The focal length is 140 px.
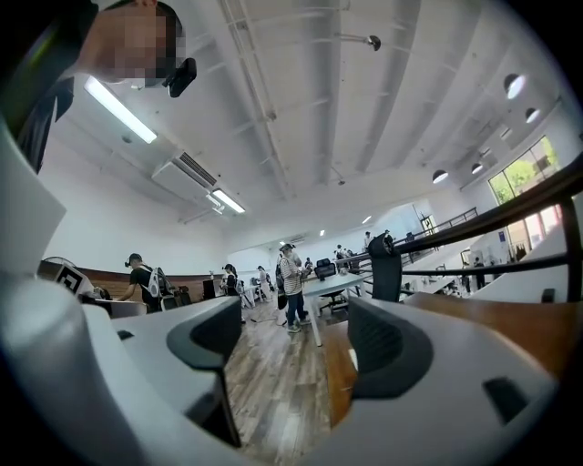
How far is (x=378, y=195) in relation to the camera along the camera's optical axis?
418.2 cm

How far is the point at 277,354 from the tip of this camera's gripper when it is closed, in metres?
2.06

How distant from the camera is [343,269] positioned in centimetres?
233.4

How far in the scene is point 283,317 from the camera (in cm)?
292.6

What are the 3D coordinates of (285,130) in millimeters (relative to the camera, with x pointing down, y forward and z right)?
(-1977, 2361, -121)

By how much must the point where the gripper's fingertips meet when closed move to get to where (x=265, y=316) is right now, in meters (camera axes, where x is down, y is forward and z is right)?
(2.234, 3.161, -0.688)

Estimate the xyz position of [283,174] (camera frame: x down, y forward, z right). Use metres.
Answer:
(-1.412, 3.294, -0.199)

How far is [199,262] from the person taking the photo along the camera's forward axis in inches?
130.01

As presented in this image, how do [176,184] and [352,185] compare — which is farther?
[352,185]

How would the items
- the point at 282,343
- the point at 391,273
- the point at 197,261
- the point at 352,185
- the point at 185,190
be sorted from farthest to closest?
1. the point at 352,185
2. the point at 197,261
3. the point at 185,190
4. the point at 282,343
5. the point at 391,273

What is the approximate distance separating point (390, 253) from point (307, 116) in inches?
108.58

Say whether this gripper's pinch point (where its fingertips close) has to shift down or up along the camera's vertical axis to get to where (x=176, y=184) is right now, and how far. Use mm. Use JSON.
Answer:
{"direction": "up", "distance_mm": 855}

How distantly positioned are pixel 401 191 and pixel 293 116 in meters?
4.39

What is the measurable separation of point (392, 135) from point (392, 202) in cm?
218.8

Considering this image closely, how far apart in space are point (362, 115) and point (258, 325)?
5259 mm

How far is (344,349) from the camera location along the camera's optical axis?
14.92 inches

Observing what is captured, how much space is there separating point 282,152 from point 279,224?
2282mm

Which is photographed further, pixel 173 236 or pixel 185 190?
pixel 173 236

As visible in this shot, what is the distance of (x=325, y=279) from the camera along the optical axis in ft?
7.45

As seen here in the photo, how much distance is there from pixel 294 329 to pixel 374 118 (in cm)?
477.5

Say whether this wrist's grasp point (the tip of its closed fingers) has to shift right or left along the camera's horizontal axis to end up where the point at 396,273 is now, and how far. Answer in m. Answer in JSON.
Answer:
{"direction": "right", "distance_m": 0.649}

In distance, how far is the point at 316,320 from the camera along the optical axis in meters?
2.28

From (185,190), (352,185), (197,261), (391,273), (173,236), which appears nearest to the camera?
(391,273)

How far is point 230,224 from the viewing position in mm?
4737

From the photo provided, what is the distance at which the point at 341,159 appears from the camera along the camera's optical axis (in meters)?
3.60

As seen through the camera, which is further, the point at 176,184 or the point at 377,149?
the point at 377,149

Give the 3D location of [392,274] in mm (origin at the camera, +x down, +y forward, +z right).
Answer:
(288, 756, 655)
